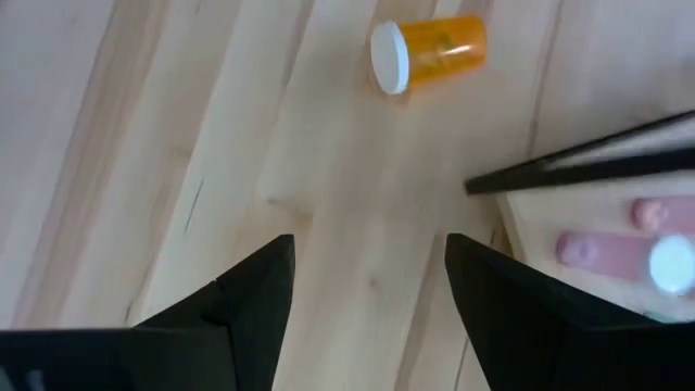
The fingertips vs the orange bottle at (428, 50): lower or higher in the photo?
The fingertips are lower in the photo.
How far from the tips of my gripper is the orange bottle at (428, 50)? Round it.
About 16 centimeters straight-line.
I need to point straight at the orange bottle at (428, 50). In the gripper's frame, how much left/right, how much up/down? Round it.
Go 4 centimeters right and 6 centimeters up.
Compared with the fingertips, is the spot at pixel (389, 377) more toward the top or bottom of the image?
The spot at pixel (389, 377) is closer to the bottom edge than the fingertips.
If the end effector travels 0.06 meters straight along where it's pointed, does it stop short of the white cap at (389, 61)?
Yes
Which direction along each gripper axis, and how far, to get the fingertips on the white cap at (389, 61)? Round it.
The gripper should go 2 centimeters right, 6 centimeters up and 14 centimeters forward.
